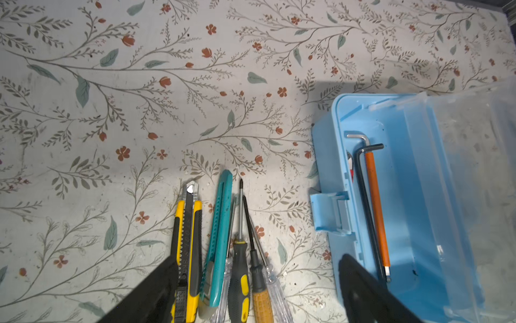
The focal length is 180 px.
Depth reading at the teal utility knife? The camera is 20.0 cm from the teal utility knife.
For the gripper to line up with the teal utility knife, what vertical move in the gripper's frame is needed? Moving 11.2 cm down aligns it.
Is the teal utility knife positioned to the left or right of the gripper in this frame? Left!
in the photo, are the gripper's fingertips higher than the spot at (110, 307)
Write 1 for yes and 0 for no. 1.
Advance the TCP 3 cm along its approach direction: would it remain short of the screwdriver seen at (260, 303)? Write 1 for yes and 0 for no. 1
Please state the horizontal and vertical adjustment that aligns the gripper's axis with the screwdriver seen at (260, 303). Aligning the claw with the screwdriver seen at (260, 303) in the gripper's frame takes 0.5 cm right and 14.7 cm down.
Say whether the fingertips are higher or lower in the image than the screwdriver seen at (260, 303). The fingertips are higher in the image.
